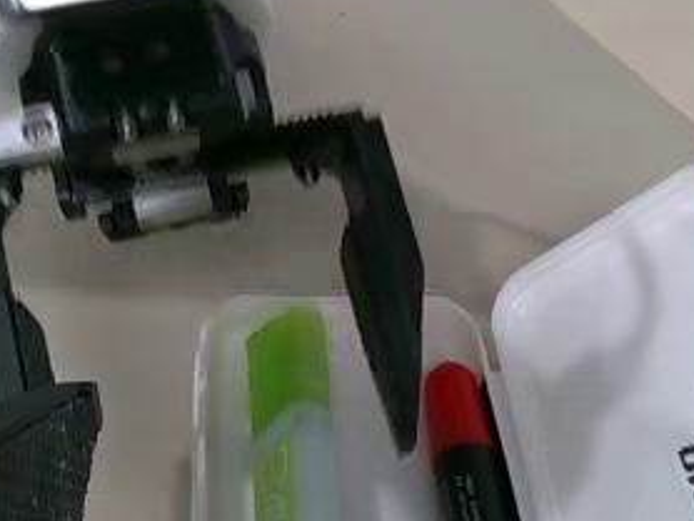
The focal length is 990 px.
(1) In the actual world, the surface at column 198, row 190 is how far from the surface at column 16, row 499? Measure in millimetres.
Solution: Roughly 144 mm in a straight line.
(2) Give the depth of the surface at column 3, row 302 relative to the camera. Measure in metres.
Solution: Maybe 0.200 m.
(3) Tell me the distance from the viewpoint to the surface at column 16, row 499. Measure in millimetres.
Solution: About 79 mm from the camera.
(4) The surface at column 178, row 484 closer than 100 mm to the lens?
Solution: nope
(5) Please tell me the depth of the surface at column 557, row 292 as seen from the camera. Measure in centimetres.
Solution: Roughly 27.4 cm from the viewpoint.
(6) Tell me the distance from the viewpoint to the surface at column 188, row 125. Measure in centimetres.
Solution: 17.6 cm, roughly.
